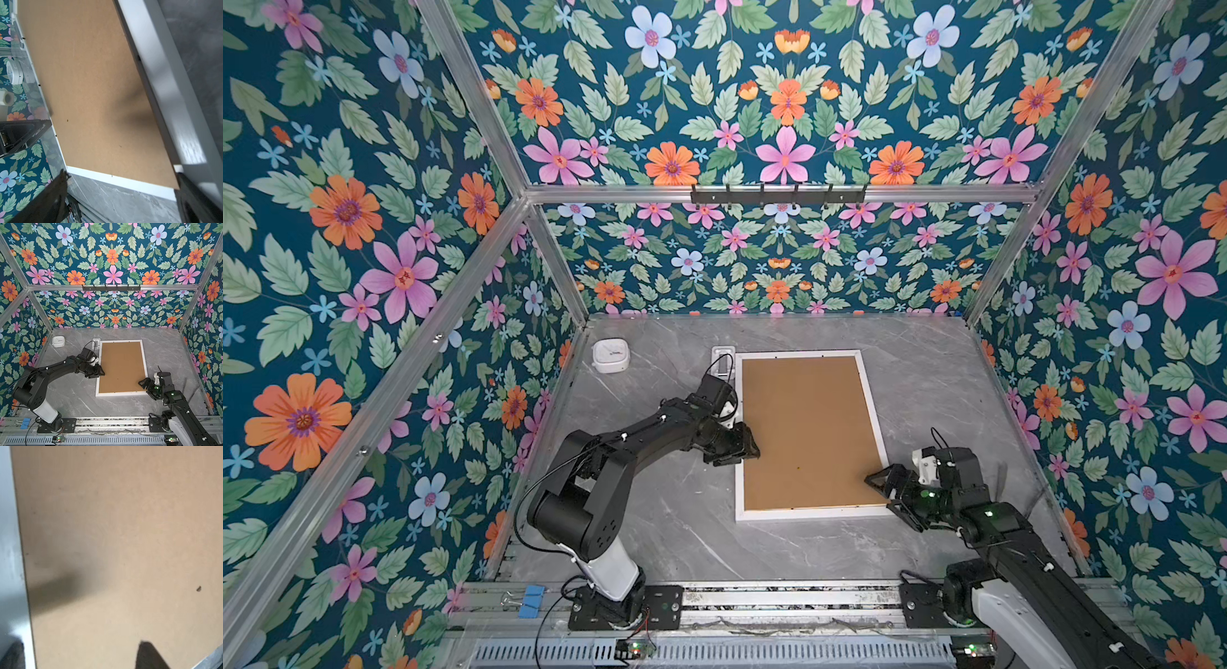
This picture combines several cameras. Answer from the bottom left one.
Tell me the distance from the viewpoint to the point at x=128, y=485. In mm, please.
107 mm.
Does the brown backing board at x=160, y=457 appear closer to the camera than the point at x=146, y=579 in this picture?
Yes.
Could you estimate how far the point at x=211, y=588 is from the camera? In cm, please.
23 cm.
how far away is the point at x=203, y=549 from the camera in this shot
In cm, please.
18 cm.
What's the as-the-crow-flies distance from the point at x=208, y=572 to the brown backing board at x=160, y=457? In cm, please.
12 cm.
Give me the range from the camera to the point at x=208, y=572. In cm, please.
21 cm.
